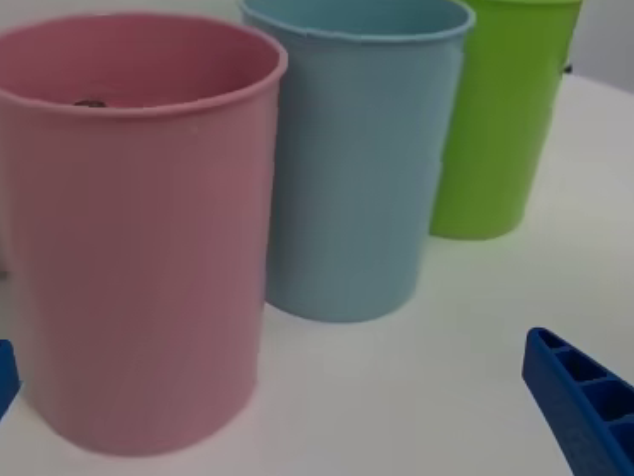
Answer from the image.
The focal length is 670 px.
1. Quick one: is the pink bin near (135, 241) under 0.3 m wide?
yes
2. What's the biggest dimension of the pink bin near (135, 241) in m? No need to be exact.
0.27 m
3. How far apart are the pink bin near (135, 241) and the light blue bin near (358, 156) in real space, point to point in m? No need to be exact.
0.18 m
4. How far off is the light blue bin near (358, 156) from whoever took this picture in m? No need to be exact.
0.44 m
